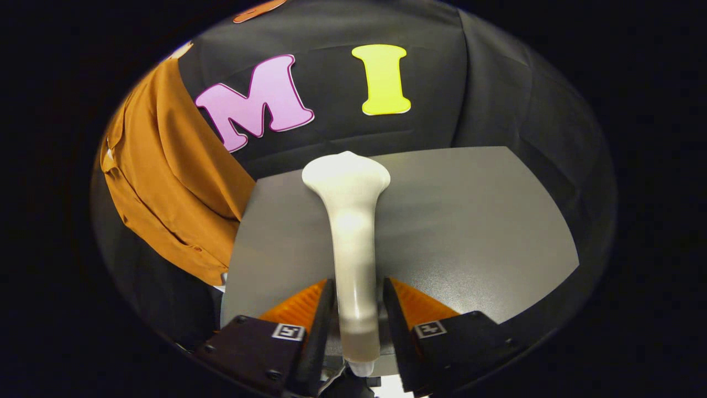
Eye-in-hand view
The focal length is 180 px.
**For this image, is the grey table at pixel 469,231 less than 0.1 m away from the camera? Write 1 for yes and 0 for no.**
0

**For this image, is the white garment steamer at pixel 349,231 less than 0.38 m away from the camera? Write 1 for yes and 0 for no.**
1

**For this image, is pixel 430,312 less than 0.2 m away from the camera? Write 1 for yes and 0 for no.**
1

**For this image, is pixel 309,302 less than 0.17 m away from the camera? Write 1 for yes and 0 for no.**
1

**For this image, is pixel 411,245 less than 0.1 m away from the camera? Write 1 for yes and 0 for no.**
0

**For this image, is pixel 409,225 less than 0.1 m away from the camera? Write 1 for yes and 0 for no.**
0

